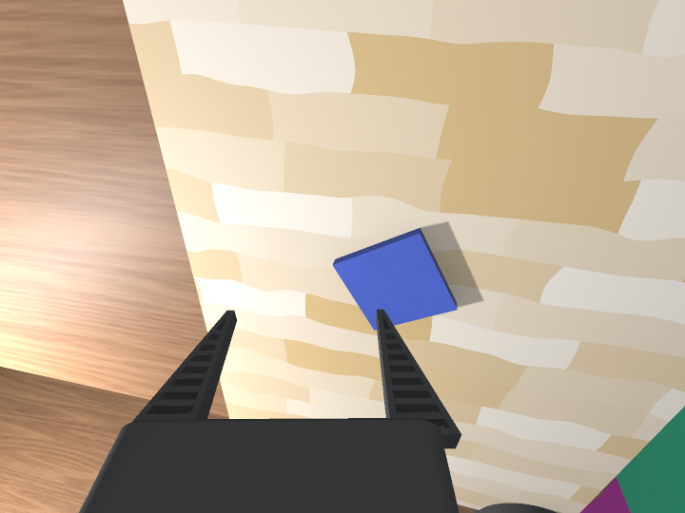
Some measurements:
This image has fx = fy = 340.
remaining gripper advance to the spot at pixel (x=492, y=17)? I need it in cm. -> 6.1 cm
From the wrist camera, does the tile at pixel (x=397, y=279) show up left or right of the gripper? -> right
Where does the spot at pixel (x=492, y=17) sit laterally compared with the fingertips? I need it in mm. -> right by 75 mm
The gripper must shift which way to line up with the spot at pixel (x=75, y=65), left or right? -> left
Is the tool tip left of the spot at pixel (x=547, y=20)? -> yes
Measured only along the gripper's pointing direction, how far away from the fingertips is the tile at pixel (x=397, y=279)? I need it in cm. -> 5.0 cm
